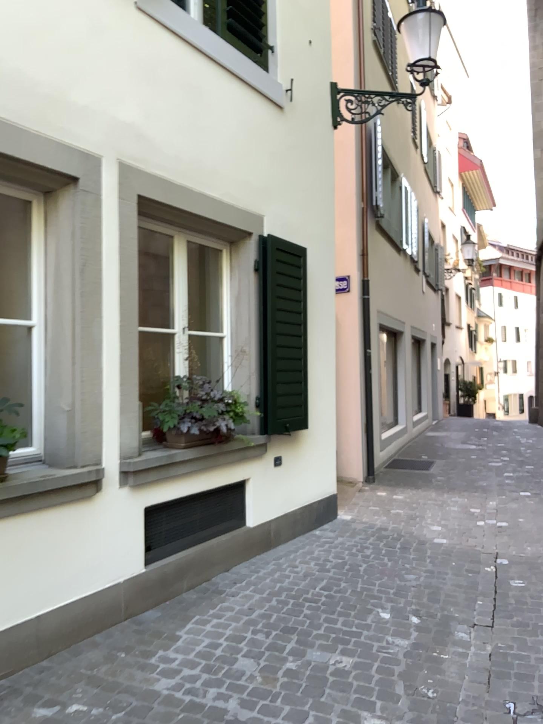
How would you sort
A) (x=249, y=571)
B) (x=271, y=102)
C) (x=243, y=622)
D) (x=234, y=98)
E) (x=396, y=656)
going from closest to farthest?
(x=396, y=656)
(x=243, y=622)
(x=249, y=571)
(x=234, y=98)
(x=271, y=102)

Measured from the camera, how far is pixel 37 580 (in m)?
2.93

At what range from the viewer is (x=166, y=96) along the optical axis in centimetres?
376

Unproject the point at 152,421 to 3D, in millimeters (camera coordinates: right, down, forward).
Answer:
(-754, 387, 3826)

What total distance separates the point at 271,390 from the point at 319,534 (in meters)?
1.32

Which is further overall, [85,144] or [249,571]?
[249,571]

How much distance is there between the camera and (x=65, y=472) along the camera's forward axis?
3127mm

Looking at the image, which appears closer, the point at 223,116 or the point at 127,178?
the point at 127,178

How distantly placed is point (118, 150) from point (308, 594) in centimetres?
288

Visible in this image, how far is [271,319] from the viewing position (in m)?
4.61

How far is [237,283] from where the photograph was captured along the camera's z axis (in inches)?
181

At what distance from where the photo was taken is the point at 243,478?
4473mm

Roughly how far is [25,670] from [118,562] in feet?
2.33

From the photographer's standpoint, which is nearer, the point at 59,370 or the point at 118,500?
the point at 59,370

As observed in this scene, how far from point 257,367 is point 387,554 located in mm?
1704

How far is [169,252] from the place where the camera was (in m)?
4.07

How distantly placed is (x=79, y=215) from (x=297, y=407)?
2335 millimetres

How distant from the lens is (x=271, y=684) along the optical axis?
2.76m

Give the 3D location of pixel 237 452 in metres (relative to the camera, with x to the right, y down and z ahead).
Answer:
(-0.24, 0.64, 4.22)

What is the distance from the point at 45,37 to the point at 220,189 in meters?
1.52

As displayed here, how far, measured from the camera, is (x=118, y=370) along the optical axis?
347 centimetres

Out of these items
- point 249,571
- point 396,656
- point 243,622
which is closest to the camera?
point 396,656

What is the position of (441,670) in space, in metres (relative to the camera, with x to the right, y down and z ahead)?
(0.82, 1.50, 2.95)
